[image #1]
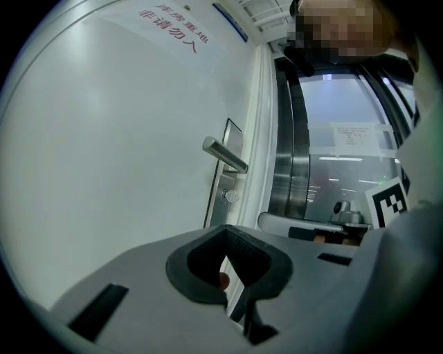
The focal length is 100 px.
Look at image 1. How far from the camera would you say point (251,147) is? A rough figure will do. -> Its depth is about 12 in.
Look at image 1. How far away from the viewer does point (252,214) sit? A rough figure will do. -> 12 in from the camera.
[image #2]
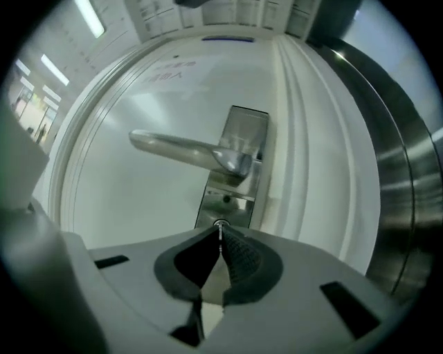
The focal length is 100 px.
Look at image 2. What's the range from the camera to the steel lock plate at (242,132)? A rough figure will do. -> 6 in.
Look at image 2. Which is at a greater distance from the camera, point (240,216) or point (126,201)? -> Looks like point (126,201).
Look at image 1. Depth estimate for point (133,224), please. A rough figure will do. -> It's 5 in away.
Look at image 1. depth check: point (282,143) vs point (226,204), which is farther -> Point (282,143) is the more distant one.
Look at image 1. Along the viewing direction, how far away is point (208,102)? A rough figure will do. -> Roughly 8 in.
